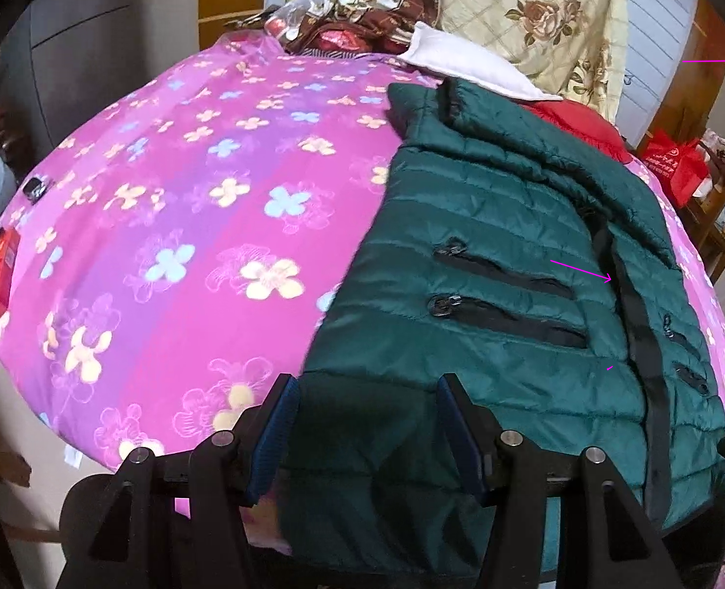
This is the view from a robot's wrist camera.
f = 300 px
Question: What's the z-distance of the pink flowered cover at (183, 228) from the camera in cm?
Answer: 20.9

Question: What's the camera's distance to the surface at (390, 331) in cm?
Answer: 14.5

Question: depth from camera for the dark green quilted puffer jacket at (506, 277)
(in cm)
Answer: 18.5

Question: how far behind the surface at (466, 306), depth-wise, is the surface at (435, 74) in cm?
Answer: 41.7

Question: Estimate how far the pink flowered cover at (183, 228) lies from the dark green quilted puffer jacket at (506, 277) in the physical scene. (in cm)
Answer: 24.5

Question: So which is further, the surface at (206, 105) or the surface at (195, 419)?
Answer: surface at (206, 105)

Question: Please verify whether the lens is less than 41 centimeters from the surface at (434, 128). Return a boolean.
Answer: True

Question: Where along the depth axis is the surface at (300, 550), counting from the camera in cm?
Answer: 8.6

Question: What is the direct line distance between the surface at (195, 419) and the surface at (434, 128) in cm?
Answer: 31.5

